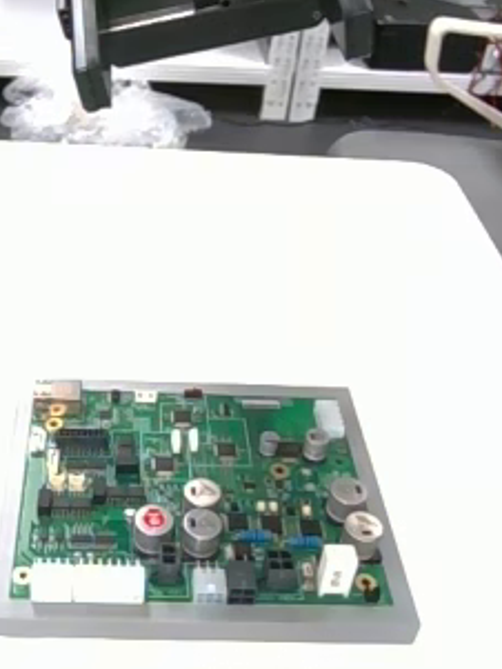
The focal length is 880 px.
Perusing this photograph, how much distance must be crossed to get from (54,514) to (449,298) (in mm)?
569

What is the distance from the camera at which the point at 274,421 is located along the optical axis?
50.5cm

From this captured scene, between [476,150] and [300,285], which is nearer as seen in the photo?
[300,285]

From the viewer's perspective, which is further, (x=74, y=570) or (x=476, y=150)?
(x=476, y=150)

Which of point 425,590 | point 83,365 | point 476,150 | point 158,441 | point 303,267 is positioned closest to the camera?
point 158,441

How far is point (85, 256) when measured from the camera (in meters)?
0.870

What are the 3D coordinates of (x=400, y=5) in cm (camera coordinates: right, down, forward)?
(47.2, -105.4, 286.5)

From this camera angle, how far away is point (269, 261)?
2.976 feet

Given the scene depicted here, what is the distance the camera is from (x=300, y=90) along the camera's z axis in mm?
2671

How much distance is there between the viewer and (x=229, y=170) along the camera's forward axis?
1067 millimetres

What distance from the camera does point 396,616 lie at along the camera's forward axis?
1.341 ft

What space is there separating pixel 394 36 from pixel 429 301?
2067 millimetres

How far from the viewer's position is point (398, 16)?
2.763 meters

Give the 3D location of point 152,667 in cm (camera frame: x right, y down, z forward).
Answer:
(-6.0, 20.3, 52.4)

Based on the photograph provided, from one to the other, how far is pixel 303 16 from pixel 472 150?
1.391 meters

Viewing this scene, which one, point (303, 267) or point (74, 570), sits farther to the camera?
point (303, 267)

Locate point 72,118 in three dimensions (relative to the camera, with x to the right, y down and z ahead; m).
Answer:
(-0.440, -0.530, 2.111)

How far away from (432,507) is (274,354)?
20.0 centimetres

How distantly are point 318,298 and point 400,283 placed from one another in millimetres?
97

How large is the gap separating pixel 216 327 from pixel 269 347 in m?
0.053

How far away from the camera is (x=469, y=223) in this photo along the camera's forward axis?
1032 mm

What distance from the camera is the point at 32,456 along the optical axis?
1.481 ft

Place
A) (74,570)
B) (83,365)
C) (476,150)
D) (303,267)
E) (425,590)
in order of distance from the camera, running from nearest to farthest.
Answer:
(74,570), (425,590), (83,365), (303,267), (476,150)
